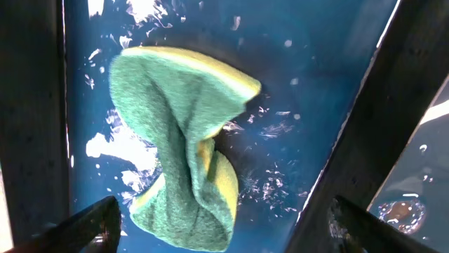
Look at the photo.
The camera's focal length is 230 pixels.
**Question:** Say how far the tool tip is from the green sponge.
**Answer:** Approx. 0.05 meters.

